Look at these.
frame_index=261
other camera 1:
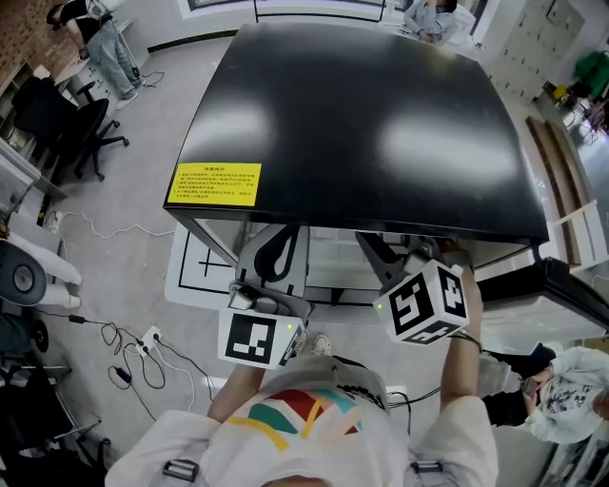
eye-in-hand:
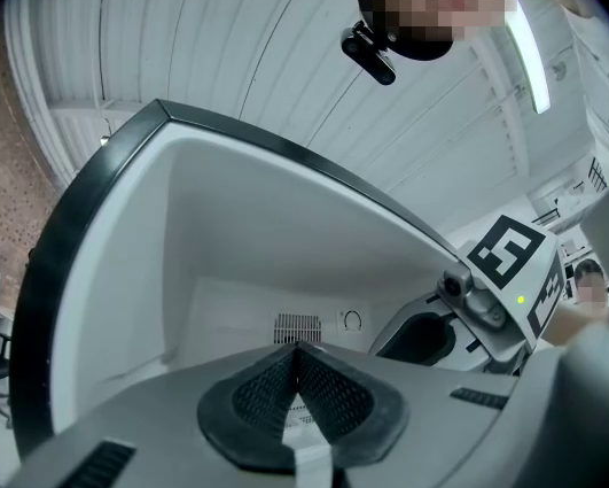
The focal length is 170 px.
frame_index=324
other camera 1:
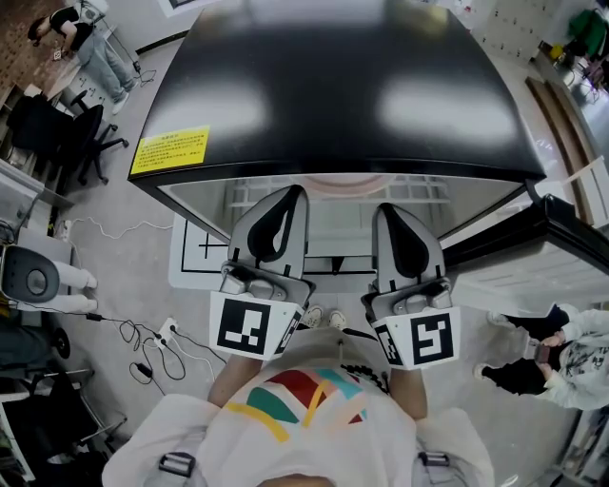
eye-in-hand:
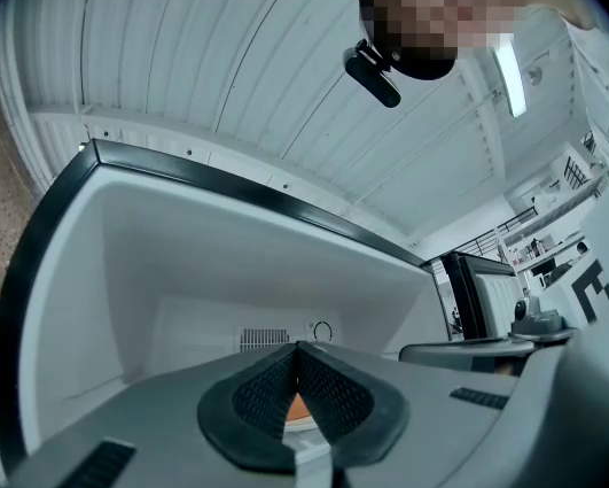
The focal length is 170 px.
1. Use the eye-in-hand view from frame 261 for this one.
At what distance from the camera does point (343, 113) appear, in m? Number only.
1.42
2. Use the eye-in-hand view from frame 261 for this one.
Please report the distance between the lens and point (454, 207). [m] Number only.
2.44
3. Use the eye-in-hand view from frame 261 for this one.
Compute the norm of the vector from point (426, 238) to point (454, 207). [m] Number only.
3.37
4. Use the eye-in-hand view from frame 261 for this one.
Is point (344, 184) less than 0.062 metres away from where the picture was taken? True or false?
false
